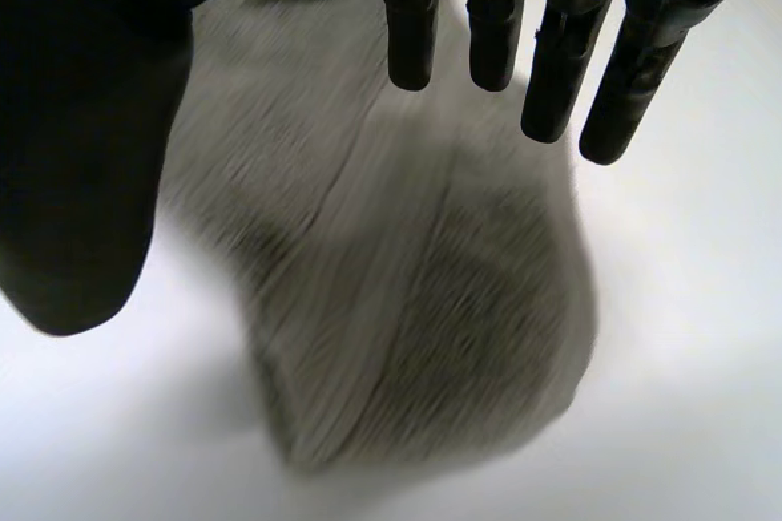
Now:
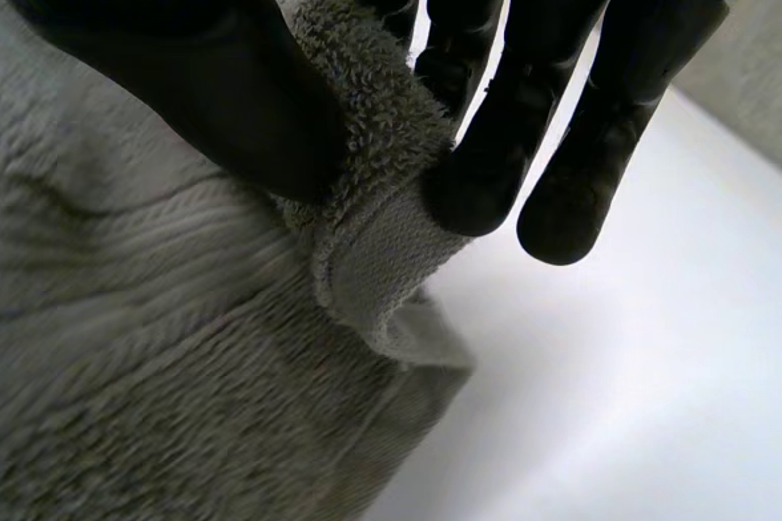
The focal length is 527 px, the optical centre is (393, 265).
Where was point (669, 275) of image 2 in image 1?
[781, 216]
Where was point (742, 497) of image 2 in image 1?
out of view
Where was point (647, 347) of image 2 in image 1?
[750, 278]
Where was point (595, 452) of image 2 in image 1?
[695, 355]
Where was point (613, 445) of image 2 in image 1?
[710, 352]
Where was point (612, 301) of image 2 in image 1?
[723, 236]
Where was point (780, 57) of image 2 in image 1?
out of view
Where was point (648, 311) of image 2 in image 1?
[755, 247]
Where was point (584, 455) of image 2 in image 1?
[686, 356]
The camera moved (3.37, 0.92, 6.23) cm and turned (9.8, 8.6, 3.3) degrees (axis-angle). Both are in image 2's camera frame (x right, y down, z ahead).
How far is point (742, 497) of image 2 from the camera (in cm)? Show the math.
Match in image 1: out of view, so can't triangulate
Depth ≈ 19.8 cm
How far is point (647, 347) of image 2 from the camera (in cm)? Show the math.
Match in image 1: (750, 278)
Lens distortion: small
With the camera's turn undone = (750, 278) rotated by (-9.8, -8.6, -3.3) degrees = (651, 347)
Parallax in x = 651 − 647 = 4 px, too small to triangulate
Depth ≈ 24.1 cm
